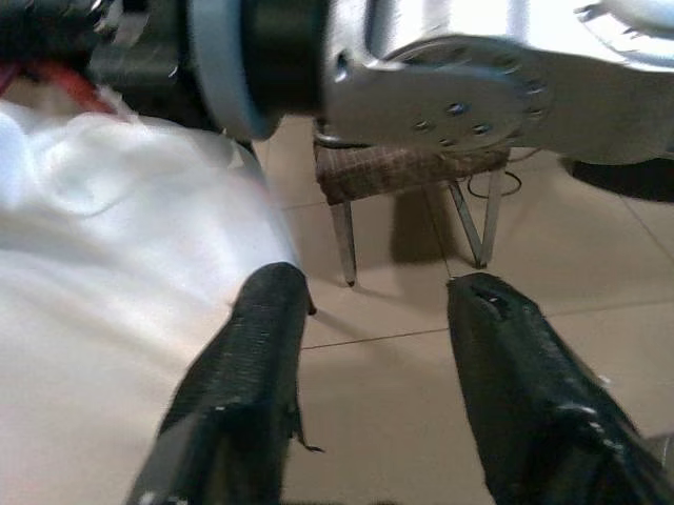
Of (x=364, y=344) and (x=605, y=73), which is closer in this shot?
(x=605, y=73)

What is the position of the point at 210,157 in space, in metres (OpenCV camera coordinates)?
(-0.046, -0.034, 0.152)

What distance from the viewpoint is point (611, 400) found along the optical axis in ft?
0.20

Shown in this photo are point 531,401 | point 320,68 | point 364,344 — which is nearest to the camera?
point 531,401

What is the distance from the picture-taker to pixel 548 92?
12.6 centimetres

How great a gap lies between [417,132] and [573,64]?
0.05 m

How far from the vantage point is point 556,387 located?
61 mm

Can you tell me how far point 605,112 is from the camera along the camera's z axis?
13.0 centimetres

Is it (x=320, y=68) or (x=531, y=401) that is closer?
(x=531, y=401)

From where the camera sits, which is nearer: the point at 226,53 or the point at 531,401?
the point at 531,401

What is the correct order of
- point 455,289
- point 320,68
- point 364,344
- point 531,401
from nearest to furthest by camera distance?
1. point 531,401
2. point 455,289
3. point 320,68
4. point 364,344

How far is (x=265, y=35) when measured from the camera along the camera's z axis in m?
0.13

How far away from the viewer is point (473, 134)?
0.472 ft

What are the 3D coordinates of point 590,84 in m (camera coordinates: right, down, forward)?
(0.072, -0.048, 0.122)

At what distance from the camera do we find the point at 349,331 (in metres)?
0.96

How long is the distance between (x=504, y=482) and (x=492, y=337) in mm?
23

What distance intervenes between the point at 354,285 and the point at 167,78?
0.92m

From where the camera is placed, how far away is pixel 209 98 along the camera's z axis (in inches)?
5.34

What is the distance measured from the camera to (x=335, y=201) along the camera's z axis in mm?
883

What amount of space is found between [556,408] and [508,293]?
2.7cm

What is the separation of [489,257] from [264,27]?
0.97 m

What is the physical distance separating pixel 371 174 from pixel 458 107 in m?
0.73

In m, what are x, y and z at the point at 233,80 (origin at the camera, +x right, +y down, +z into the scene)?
(-0.032, -0.053, 0.131)
